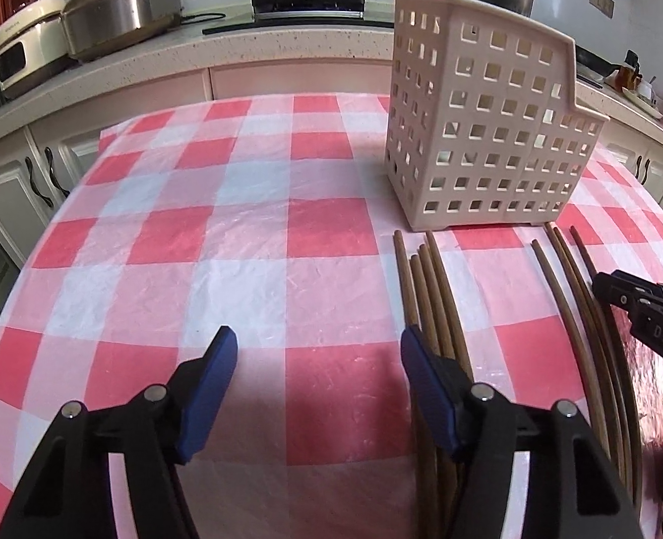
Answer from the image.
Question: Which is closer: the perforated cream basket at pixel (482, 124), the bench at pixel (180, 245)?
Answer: perforated cream basket

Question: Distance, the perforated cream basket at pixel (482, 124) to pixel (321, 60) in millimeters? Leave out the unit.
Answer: 290

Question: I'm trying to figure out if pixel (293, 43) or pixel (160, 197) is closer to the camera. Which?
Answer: pixel (160, 197)

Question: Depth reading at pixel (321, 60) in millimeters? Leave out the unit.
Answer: 338

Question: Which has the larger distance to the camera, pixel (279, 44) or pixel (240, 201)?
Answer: pixel (279, 44)

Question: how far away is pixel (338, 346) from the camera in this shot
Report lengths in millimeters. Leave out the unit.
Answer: 151

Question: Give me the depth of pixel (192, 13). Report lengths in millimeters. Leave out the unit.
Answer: 628

